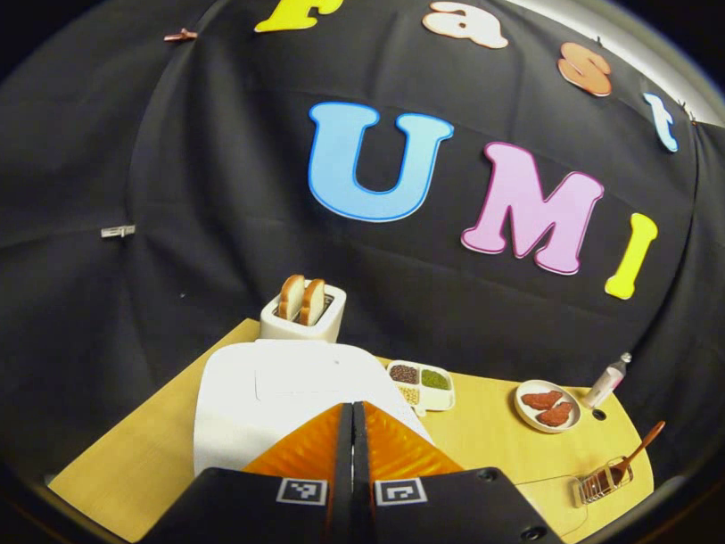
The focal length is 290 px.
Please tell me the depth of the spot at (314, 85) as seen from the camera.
Close to 55.0 centimeters.

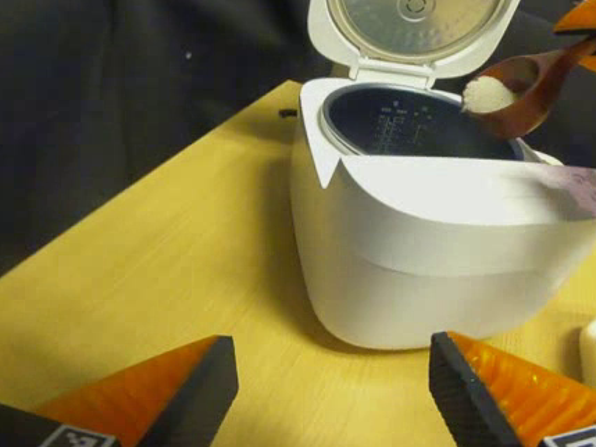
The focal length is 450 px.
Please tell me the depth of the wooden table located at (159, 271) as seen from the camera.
Close to 39.7 centimeters.

